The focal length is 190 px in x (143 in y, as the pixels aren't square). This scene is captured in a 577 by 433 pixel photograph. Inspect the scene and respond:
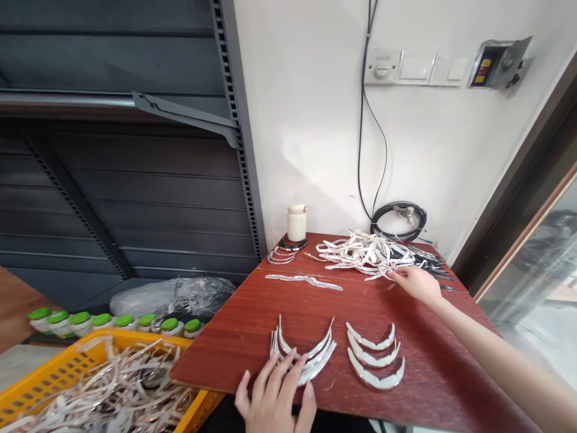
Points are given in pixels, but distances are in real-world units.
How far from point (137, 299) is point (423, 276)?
1085 mm

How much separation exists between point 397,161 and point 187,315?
3.666 feet

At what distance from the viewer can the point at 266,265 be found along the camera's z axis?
591 millimetres

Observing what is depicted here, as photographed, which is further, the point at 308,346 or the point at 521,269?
the point at 521,269

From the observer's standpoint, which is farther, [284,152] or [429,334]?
[284,152]

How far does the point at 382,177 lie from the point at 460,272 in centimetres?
57.2

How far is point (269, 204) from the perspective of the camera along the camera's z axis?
0.769m

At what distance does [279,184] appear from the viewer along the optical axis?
2.316ft

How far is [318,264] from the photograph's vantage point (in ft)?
1.886

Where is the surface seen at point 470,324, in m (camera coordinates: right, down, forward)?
(0.300, 0.242, 0.258)

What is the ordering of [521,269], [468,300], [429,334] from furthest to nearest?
1. [521,269]
2. [468,300]
3. [429,334]

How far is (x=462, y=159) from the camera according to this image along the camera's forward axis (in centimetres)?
51.9

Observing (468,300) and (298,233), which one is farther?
(298,233)

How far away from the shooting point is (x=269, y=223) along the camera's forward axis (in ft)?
2.702

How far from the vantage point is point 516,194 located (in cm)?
40.9

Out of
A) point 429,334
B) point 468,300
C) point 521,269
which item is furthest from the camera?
point 521,269

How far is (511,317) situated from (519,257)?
1.993 feet

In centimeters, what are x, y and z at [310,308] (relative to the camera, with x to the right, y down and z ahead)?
(4.9, 27.2, 42.0)

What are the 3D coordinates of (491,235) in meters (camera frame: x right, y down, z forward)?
(0.649, 0.083, 0.485)

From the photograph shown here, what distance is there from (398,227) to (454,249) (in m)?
0.227

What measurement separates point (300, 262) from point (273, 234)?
290 mm

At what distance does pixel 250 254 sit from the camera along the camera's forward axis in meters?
0.864

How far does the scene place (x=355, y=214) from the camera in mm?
699
